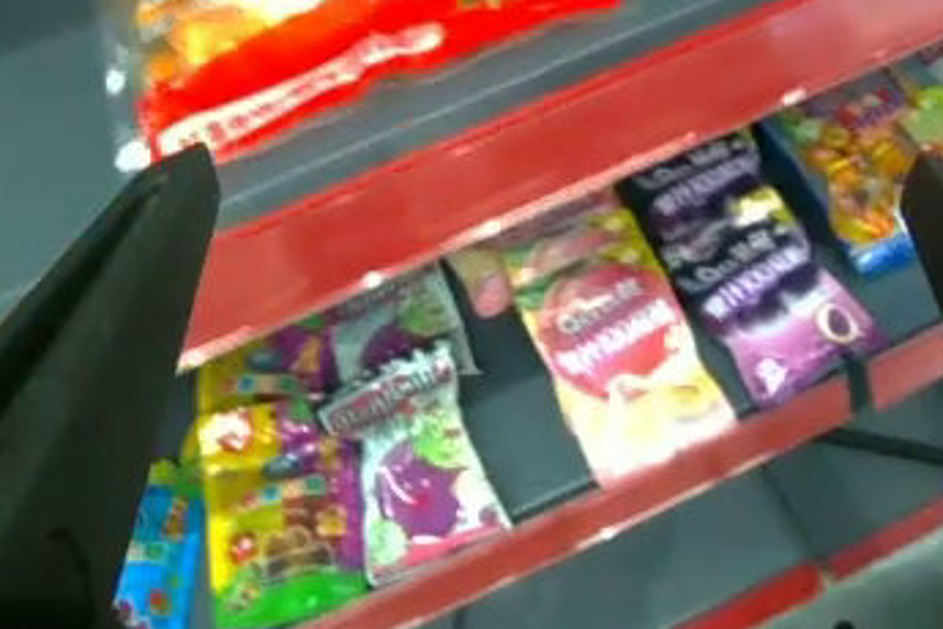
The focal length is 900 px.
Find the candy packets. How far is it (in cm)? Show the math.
Location: (638, 343)
Endpoints: (555, 226), (670, 456)
Size in the image = sqrt((670 - 555)^2 + (456 - 226)^2) = 257 px
Physical size ≈ 20.1 cm
Depth = focal length * physical size / size in the image = 900 * 20.1 / 257 = 70.4 cm
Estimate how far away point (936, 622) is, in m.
1.002
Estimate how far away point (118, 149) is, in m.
0.327
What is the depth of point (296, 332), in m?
0.756
